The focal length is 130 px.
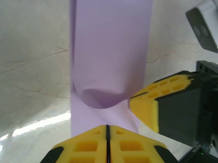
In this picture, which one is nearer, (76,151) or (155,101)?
(76,151)

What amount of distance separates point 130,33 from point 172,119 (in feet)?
0.323

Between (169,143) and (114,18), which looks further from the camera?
(169,143)

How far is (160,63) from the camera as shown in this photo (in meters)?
0.194

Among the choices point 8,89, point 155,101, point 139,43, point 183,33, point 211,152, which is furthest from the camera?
point 211,152

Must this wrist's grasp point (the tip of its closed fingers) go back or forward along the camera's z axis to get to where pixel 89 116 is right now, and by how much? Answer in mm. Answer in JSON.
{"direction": "forward", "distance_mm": 46}

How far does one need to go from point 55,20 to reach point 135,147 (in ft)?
0.345

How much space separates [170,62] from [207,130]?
0.392 ft

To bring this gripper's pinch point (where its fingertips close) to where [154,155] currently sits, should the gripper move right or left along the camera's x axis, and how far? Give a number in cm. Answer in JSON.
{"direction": "right", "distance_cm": 1.9}

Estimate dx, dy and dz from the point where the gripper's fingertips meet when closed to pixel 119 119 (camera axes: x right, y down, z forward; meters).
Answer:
(0.015, 0.012, 0.073)

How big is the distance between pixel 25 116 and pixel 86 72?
6.1 centimetres

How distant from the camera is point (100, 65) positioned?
5.29 inches

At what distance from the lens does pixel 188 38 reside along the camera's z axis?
0.228m

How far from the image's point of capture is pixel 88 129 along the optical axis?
14.1 centimetres

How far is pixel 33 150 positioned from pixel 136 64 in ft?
0.452

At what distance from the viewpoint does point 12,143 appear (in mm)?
101

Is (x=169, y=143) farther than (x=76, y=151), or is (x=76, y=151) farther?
(x=169, y=143)

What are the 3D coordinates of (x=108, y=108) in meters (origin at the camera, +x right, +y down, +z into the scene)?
(0.002, 0.031, 0.152)

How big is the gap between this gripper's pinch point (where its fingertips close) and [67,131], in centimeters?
5.3

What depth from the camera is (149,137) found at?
0.215 m

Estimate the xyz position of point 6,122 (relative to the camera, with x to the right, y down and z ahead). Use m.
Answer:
(-0.073, 0.029, 0.097)

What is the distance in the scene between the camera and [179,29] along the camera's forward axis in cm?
20.7

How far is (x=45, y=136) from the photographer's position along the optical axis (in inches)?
4.55

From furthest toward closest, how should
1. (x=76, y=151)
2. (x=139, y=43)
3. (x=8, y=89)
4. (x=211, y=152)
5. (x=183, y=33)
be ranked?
(x=211, y=152) → (x=183, y=33) → (x=139, y=43) → (x=8, y=89) → (x=76, y=151)

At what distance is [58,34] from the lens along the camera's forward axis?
106 mm

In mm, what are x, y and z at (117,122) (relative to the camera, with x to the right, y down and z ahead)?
(13, 51, 165)

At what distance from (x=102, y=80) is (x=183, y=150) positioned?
0.985 feet
